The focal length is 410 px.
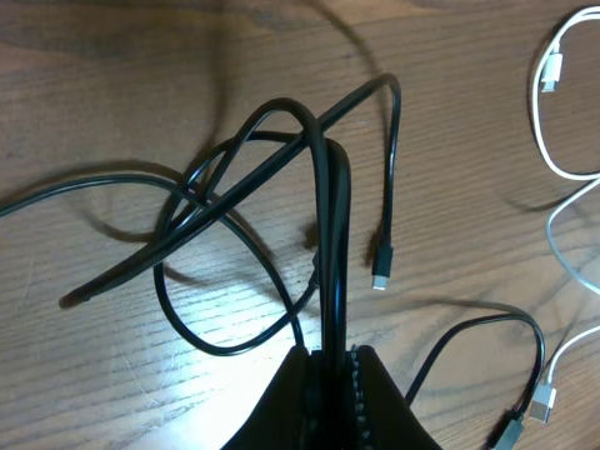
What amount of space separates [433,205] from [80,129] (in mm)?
193

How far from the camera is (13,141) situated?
188mm

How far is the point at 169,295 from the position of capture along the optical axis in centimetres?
21.6

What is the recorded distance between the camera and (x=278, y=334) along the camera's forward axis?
23.6 cm

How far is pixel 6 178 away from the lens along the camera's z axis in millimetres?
190

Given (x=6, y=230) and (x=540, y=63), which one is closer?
(x=6, y=230)

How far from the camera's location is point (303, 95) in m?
0.216

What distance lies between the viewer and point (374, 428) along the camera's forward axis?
0.199 feet

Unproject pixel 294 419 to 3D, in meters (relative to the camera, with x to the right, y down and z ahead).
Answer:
(-0.001, 0.030, 0.063)

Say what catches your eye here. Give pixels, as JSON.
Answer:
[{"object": "black cable", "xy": [334, 225]}]

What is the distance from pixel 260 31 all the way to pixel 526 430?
13.41 inches

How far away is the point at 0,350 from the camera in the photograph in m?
0.202

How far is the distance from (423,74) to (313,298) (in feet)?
0.476

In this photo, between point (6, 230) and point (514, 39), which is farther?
point (514, 39)

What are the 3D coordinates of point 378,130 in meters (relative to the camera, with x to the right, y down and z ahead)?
(0.045, -0.054, 0.230)

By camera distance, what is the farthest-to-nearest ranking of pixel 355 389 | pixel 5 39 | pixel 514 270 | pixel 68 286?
pixel 514 270, pixel 68 286, pixel 5 39, pixel 355 389

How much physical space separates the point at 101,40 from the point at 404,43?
0.153m

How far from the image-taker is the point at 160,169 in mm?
205
